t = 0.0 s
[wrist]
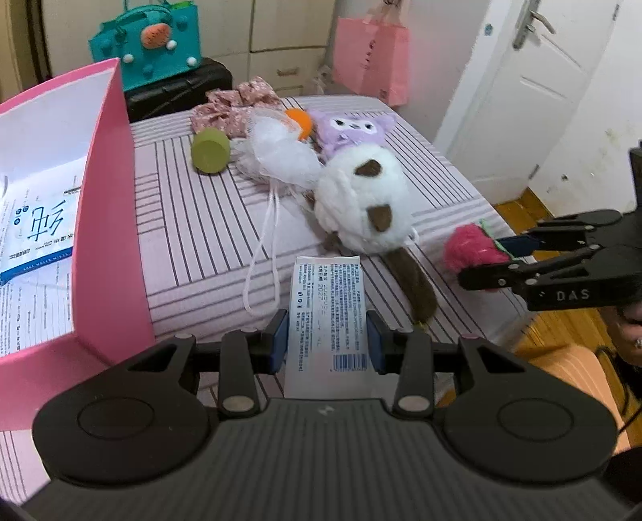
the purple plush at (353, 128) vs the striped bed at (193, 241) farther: The purple plush
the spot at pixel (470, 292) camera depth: 0.236 m
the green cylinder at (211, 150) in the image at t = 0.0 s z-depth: 0.249 m
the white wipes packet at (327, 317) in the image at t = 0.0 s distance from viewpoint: 0.153 m
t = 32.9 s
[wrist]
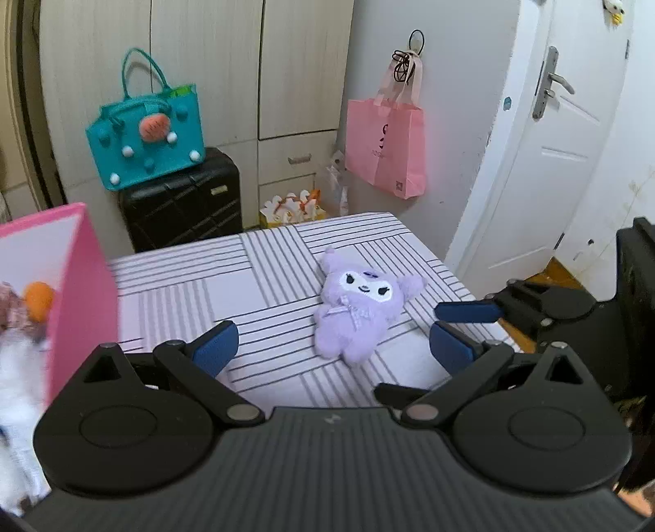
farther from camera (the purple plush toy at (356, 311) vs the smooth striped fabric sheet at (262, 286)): The smooth striped fabric sheet
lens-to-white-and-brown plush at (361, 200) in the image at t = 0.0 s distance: 0.196 m
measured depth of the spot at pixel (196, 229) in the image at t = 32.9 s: 0.815 m
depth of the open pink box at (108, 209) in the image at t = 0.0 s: 0.134 m
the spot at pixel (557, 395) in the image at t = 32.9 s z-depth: 0.053 m
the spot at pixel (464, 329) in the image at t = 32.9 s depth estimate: 0.287 m
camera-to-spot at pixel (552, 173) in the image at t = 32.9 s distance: 0.840 m
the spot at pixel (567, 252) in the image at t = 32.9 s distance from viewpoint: 1.257 m
